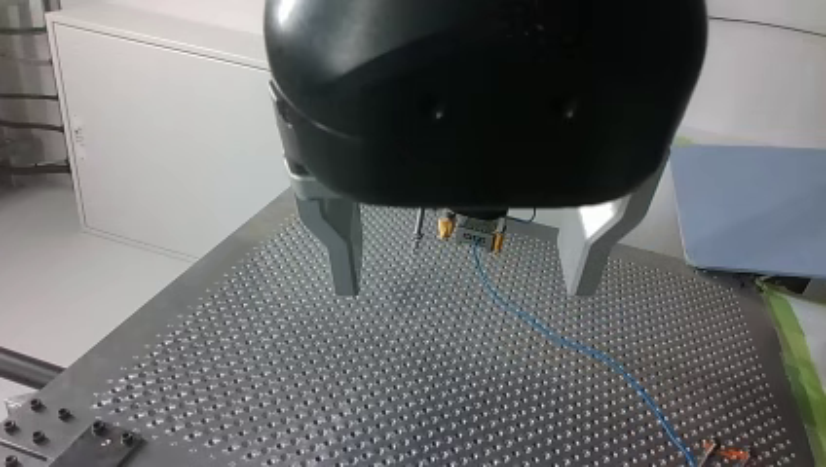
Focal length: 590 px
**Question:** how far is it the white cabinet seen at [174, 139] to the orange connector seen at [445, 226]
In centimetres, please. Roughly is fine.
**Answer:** 132

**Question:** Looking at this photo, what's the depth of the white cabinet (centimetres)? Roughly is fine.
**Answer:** 175

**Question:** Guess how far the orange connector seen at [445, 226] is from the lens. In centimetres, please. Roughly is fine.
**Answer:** 71

